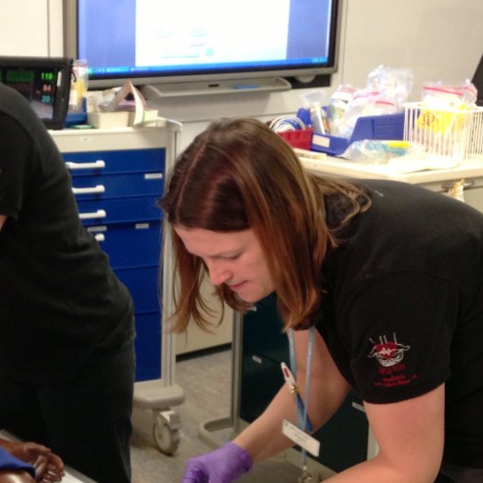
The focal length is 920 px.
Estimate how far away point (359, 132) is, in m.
2.590
